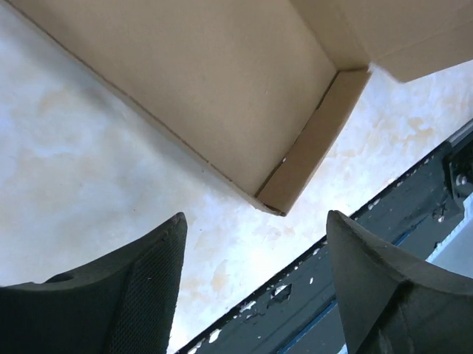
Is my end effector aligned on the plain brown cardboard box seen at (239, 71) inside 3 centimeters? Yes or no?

Yes

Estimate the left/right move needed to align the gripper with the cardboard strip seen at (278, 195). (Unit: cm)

1.3 centimeters to the right

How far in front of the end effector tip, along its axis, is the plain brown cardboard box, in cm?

10.9 centimeters

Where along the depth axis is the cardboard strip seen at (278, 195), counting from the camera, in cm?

21.9 centimeters

